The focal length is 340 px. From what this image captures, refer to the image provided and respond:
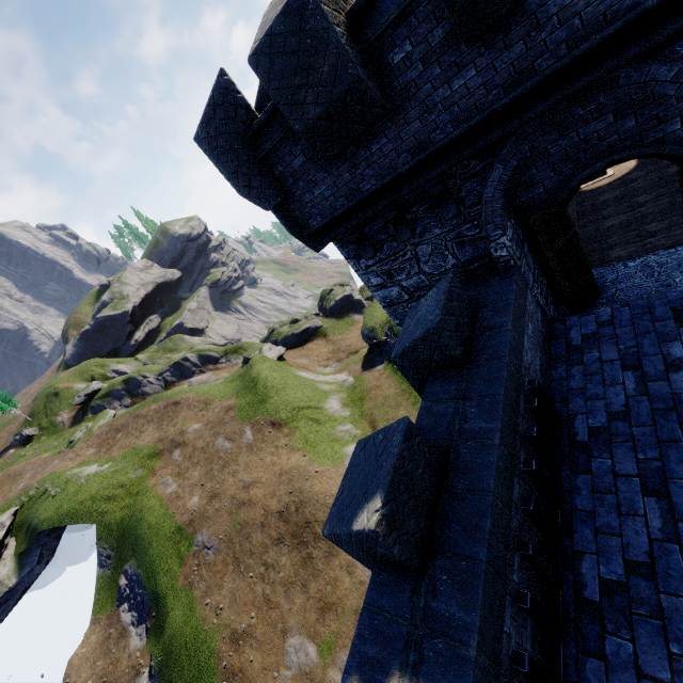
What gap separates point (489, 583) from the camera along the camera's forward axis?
11.0ft

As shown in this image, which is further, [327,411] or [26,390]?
[26,390]

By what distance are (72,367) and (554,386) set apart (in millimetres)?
76751

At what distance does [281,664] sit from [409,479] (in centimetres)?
1886

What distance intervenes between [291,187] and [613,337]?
21.9 feet

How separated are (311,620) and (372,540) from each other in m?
17.9

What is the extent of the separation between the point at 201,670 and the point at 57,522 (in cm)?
1988

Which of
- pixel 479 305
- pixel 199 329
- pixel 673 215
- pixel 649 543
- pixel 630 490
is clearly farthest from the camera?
pixel 199 329

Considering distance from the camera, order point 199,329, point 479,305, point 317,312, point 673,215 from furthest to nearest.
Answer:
point 199,329, point 317,312, point 673,215, point 479,305

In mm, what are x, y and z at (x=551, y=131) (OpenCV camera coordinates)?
(3634, -3634, 5918)

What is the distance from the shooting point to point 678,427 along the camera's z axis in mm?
4613

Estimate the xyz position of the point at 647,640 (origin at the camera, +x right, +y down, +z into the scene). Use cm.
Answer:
(315, 308, 351)

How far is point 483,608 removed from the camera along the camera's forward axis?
3.20 m

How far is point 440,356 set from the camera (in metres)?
5.57

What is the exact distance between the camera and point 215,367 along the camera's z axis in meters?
47.9

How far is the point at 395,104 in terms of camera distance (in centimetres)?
520

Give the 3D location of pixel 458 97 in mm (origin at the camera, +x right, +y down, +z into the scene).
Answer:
(1660, -3464, 4852)

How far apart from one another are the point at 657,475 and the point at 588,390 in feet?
5.32

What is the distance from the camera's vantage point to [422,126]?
5.27 m

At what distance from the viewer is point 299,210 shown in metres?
7.23

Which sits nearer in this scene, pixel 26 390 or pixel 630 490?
pixel 630 490

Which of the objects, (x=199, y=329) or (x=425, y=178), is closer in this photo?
(x=425, y=178)

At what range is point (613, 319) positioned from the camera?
644cm
